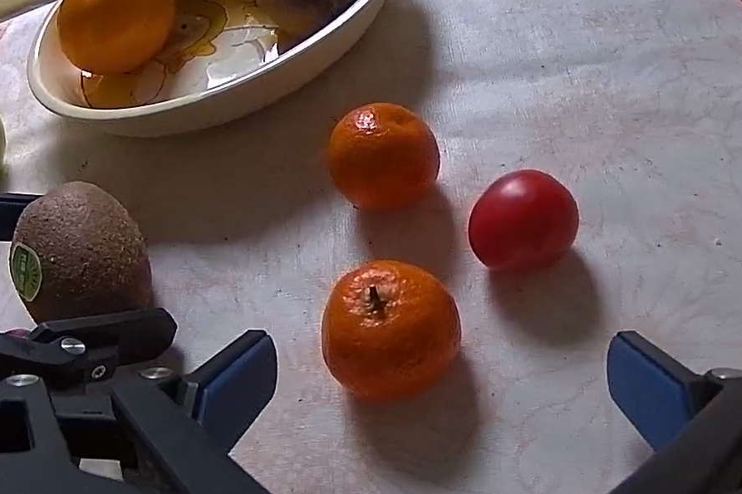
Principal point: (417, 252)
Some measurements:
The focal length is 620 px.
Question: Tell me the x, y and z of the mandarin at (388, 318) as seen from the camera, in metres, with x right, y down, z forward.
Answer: (-0.012, 0.032, 0.157)

